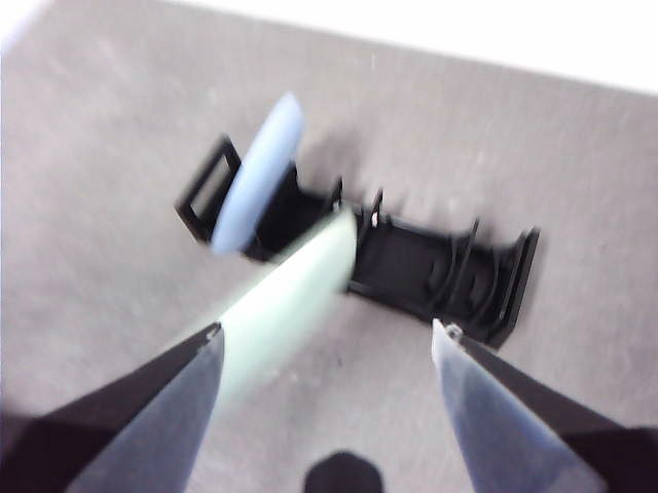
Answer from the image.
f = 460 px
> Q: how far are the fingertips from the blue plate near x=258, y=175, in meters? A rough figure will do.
0.34
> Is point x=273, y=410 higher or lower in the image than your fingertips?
lower
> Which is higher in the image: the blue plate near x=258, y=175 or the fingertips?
the blue plate near x=258, y=175
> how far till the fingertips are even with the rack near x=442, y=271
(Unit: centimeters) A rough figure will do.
39
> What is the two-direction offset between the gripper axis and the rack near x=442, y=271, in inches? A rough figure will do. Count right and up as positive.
+5, -6
